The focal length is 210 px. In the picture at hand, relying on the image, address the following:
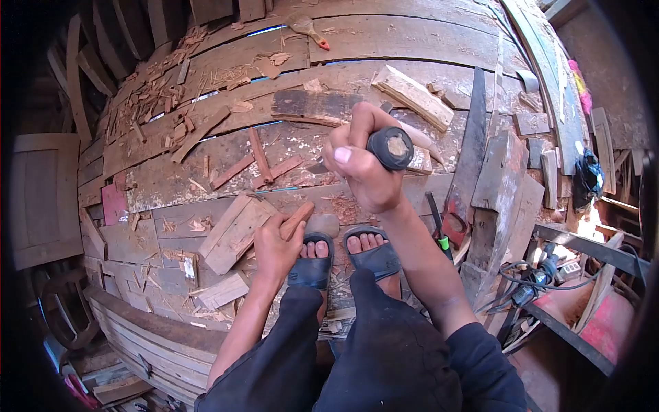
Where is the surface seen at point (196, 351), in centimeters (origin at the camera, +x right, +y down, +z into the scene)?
(-45.6, 48.9, 45.7)

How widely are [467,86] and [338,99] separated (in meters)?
0.39

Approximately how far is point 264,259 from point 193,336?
0.54 meters

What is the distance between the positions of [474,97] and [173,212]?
991 millimetres

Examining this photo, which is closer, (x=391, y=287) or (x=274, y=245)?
(x=274, y=245)

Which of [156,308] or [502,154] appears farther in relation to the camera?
[156,308]

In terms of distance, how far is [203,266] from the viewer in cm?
54.7

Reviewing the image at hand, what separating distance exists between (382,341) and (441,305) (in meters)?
0.20

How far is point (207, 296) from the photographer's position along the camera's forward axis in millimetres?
537

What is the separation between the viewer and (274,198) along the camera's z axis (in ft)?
1.70

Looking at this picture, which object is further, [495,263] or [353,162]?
[495,263]

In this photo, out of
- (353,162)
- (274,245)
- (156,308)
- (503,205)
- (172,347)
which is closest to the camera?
(353,162)

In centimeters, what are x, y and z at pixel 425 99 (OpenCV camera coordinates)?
(22.9, -26.4, 45.0)

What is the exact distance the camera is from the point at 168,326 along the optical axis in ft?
1.71

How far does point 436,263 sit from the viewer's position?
0.899 ft

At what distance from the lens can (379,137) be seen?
0.16 meters

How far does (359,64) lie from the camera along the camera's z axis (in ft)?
1.55

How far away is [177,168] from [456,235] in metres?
0.84

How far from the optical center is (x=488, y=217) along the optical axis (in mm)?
436

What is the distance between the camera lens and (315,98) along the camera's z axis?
0.46 metres

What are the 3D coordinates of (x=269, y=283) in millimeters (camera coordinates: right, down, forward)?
(-117, 142, 350)

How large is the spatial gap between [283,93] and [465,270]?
0.67 m

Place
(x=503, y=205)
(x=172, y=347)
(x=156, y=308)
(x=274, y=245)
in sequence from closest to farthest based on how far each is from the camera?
(x=274, y=245) → (x=503, y=205) → (x=172, y=347) → (x=156, y=308)
